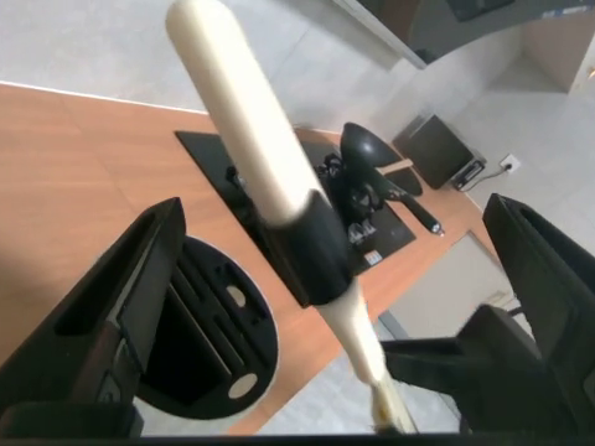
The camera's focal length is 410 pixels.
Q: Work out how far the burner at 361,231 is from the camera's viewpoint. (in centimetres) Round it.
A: 103 cm
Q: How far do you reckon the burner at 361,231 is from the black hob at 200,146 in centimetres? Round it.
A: 46 cm
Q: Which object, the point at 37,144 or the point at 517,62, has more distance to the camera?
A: the point at 517,62
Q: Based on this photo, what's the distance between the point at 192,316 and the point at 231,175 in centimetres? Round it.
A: 53 cm
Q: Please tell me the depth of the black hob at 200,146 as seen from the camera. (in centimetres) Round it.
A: 79 cm
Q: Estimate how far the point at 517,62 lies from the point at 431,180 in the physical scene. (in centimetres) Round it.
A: 76 cm
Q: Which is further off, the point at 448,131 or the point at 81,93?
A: the point at 448,131
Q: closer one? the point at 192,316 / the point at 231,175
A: the point at 192,316
